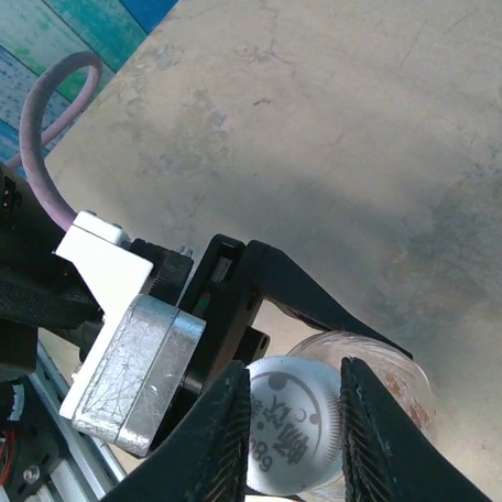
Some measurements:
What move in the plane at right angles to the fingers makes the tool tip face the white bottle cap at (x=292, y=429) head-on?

0.1 centimetres to the left and 1.1 centimetres down

